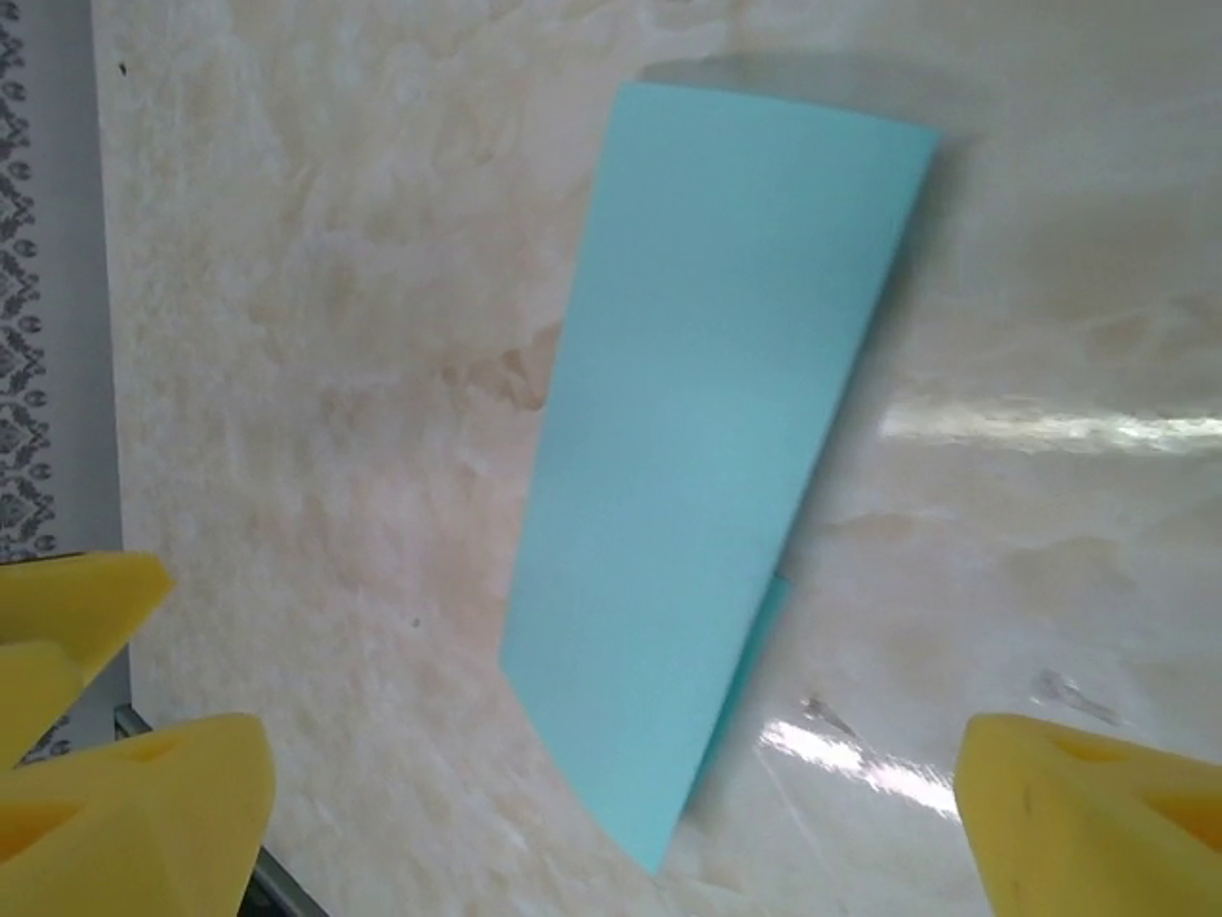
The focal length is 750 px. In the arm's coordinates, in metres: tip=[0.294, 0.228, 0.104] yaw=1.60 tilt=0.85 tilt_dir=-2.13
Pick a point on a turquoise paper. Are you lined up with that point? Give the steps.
Turquoise paper: pixel (745, 228)
Spot straight below the gripper: (912, 620)
Gap right in the picture ≈ -0.040 m
Gap up in the picture ≈ 0.092 m
Picture right, in the arm's axes = (cos(yaw), sin(yaw)) = (cos(1.60), sin(1.60)) = (-0.029, 1.000)
Picture up, in the arm's axes = (-sin(yaw), cos(yaw)) = (-1.000, -0.029)
Move = gap right × picture right + gap up × picture up = -0.040 × (-0.029, 1.000) + 0.092 × (-1.000, -0.029) = (-0.091, -0.043) m
New position = tip + move = (0.294, 0.228) + (-0.091, -0.043) = (0.203, 0.185) m
Length of the move = √((-0.091)² + (-0.043)²) = 0.101 m
Lined up (within 0.02 m)? 0.101 ≥ 0.02, so no
